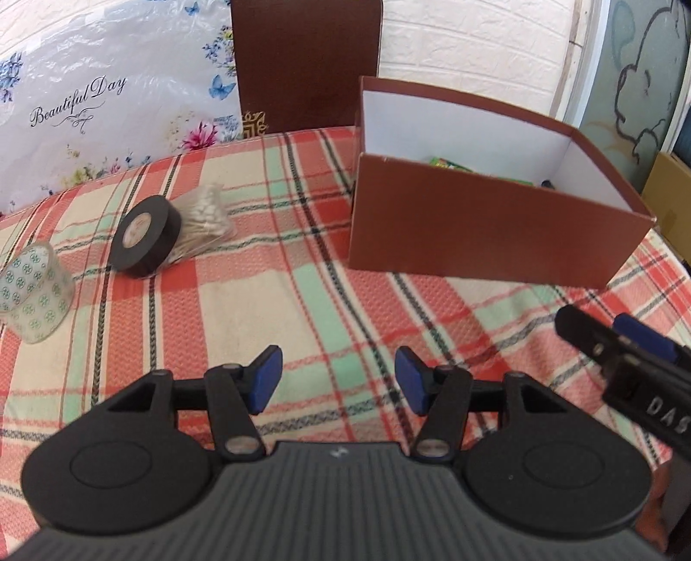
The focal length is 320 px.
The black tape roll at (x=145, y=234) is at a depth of 8.8 in.
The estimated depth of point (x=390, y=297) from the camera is 9.2 in.
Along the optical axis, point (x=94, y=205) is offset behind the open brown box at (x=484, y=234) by 3.5 in.
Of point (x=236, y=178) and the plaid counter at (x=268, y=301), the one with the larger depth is point (x=236, y=178).
